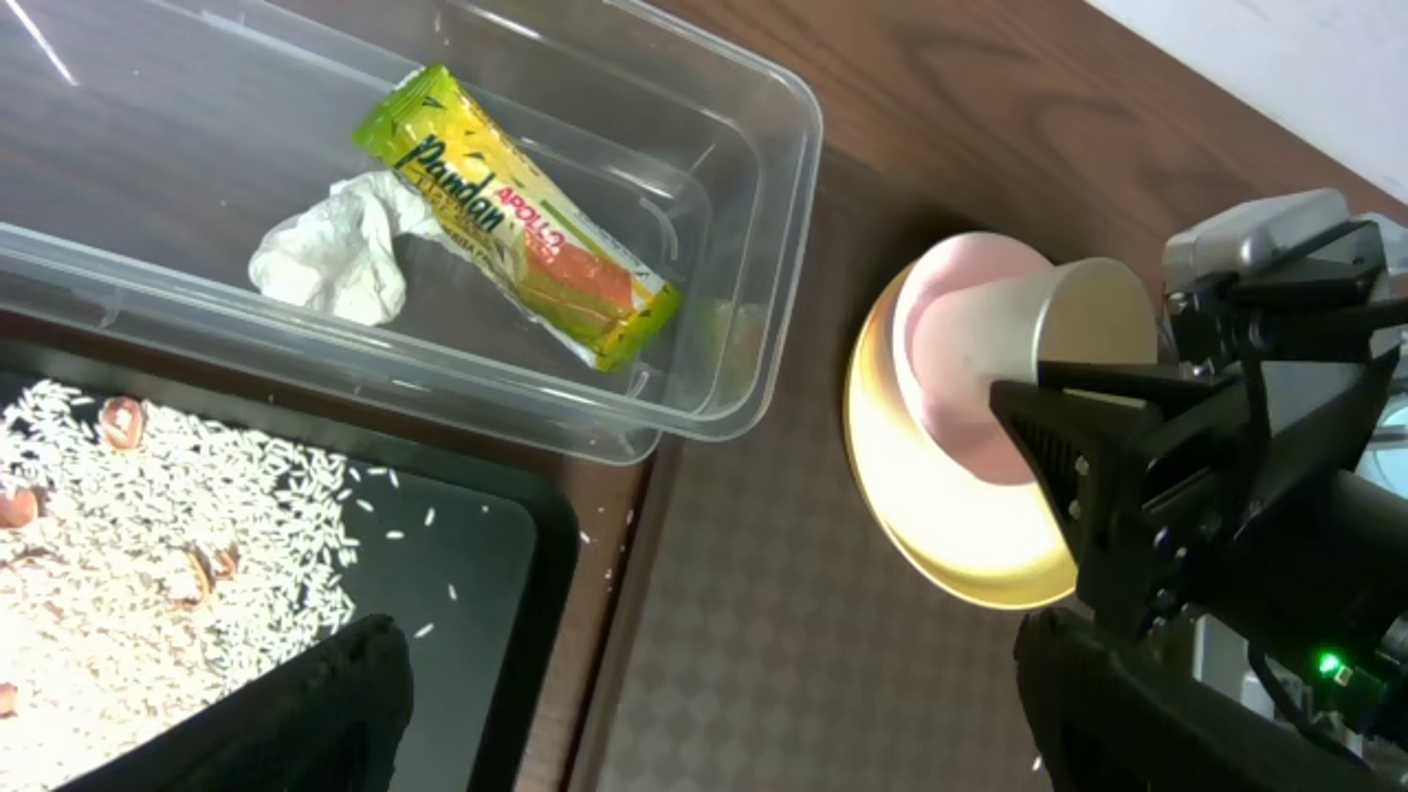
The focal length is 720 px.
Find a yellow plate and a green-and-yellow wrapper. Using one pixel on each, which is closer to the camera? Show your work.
Yellow plate: at (975, 531), depth ≈ 36.8 cm
Green-and-yellow wrapper: at (520, 229), depth ≈ 29.0 cm
Comparison: 29.0 < 36.8
Closer to the camera: green-and-yellow wrapper
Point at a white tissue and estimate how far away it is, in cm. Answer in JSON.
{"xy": [324, 267], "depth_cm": 24.6}
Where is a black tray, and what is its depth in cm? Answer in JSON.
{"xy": [496, 548], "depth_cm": 28.7}
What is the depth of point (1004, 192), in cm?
41.8
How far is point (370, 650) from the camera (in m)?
0.09
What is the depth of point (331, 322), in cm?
19.3
